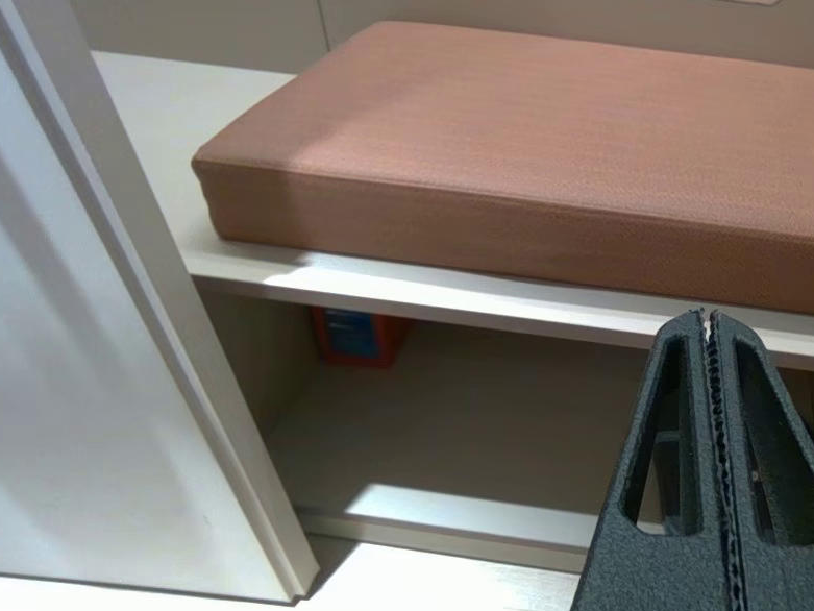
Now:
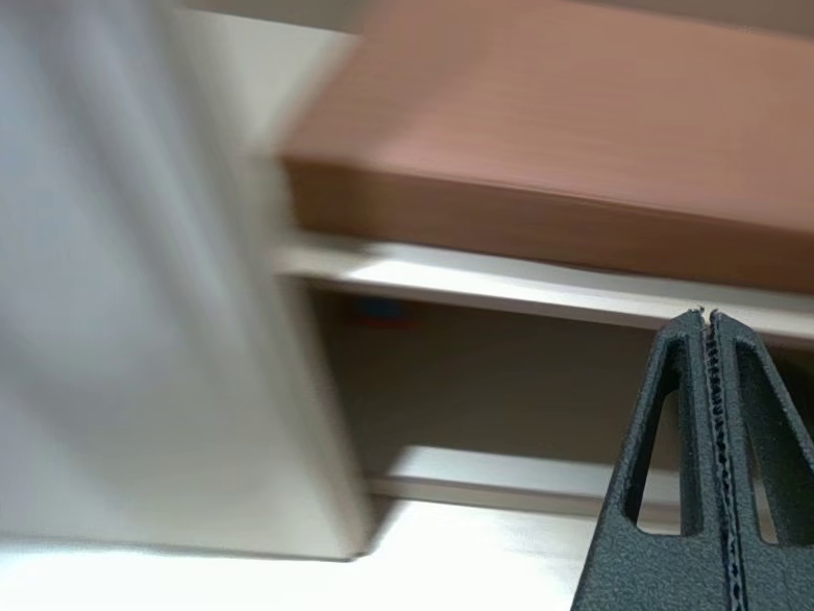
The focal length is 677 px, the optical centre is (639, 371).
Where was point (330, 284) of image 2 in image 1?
[257, 293]
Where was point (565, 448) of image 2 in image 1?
[534, 492]
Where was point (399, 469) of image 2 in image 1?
[356, 508]
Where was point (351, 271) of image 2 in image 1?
[277, 280]
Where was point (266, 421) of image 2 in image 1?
[177, 436]
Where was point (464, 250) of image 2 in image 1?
[394, 260]
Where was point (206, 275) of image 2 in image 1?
[88, 264]
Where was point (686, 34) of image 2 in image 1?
[659, 59]
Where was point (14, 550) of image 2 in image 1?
out of view
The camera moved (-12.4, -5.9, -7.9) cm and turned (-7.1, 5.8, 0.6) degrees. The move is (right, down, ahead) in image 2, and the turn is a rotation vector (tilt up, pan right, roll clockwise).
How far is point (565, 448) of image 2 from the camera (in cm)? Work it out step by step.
Match in image 1: (534, 492)
Lens distortion: small
Corrected for the turn = (534, 492) rotated by (7.1, -5.8, -0.6) degrees = (465, 410)
Parallax in x = 465 − 565 = -100 px
Pixels from centre = 465 − 639 = -174 px
Depth = (focal length × move right − pixels from centre × move ahead) ÷ parallax = (677 × (-12.4) − (-174) × (-7.9)) ÷ (-100) = (-8394.8 − 1374.6) ÷ (-100) = -9769.4 ÷ (-100) = 97.7 cm
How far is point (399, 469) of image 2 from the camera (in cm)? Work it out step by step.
Match in image 1: (356, 508)
Lens distortion: small
Corrected for the turn = (356, 508) rotated by (7.1, -5.8, -0.6) degrees = (279, 430)
Parallax in x = 279 − 399 = -120 px
Pixels from centre = 279 − 639 = -360 px
Depth = (focal length × move right − pixels from centre × move ahead) ÷ parallax = (677 × (-12.4) − (-360) × (-7.9)) ÷ (-120) = (-8394.8 − 2844) ÷ (-120) = -11238.8 ÷ (-120) = 93.7 cm
